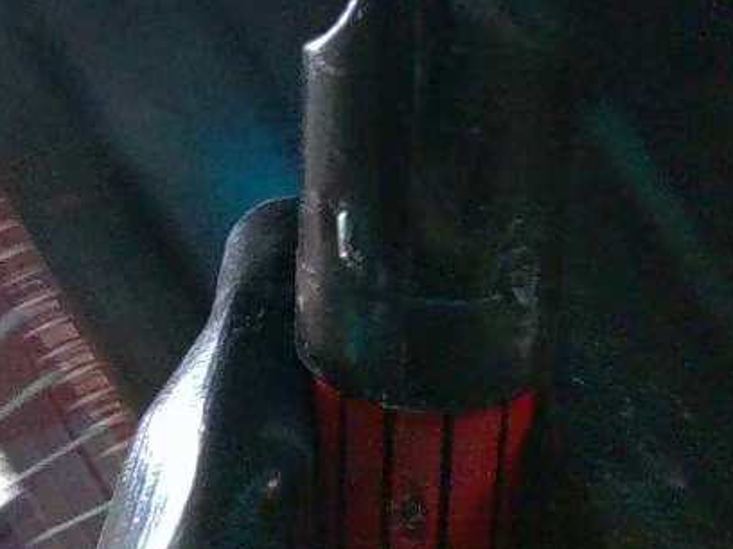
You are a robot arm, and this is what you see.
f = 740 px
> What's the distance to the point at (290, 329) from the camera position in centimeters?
7.0 cm or so.
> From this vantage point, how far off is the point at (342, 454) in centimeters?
Its depth is about 6.6 cm.
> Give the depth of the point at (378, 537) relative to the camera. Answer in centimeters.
I'd estimate 6.8 cm.
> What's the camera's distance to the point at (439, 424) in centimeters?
The depth is 6.3 cm.
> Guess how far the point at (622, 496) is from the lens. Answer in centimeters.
I'd say 5.9 cm.
